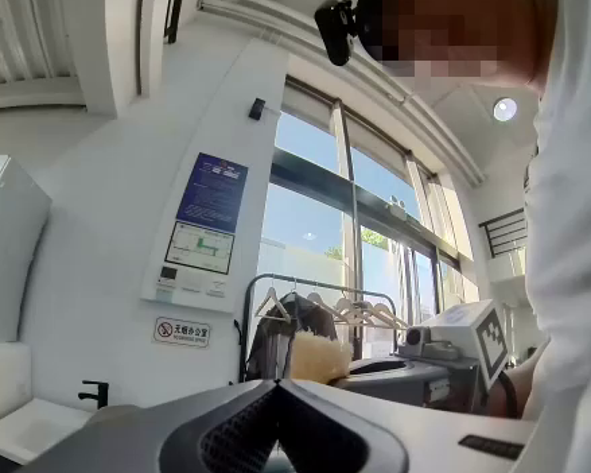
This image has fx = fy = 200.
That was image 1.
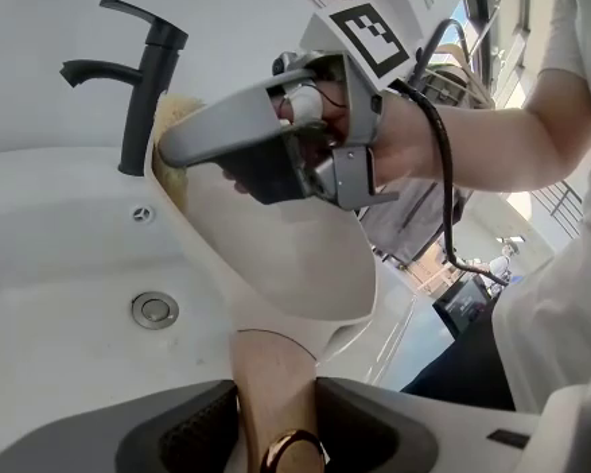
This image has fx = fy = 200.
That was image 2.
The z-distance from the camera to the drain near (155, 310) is 20 centimeters.
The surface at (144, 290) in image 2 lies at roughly 21 centimeters from the camera.
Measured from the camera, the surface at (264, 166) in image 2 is 17 centimeters away.
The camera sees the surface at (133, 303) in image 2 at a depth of 19 centimeters.
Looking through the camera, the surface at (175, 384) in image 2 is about 15 centimeters away.
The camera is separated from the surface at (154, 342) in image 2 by 17 centimeters.
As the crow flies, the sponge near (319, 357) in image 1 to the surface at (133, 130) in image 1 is 152 centimeters.
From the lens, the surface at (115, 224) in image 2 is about 19 centimeters away.
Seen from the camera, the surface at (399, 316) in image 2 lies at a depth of 27 centimeters.
